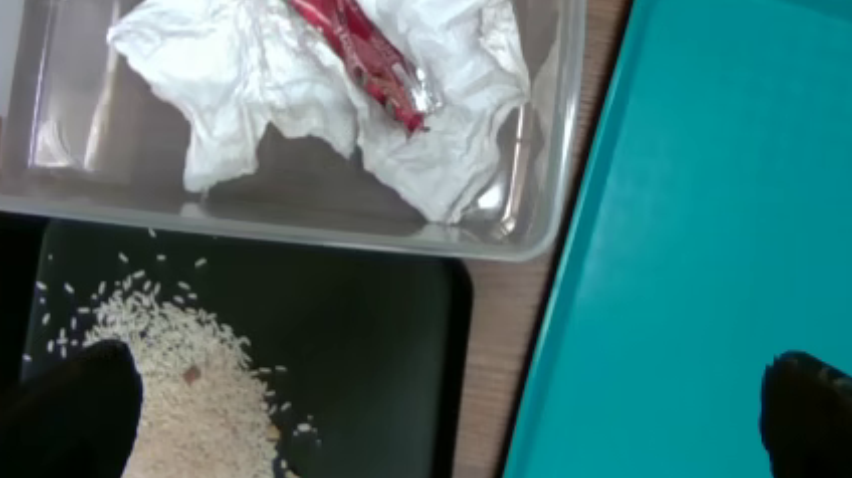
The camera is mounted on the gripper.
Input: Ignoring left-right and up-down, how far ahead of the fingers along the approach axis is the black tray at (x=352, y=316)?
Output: 237 millimeters.
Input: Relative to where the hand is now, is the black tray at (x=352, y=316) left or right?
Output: Left.
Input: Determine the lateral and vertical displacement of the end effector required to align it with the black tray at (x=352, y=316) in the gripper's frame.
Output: Left: 61 millimeters and down: 192 millimeters.
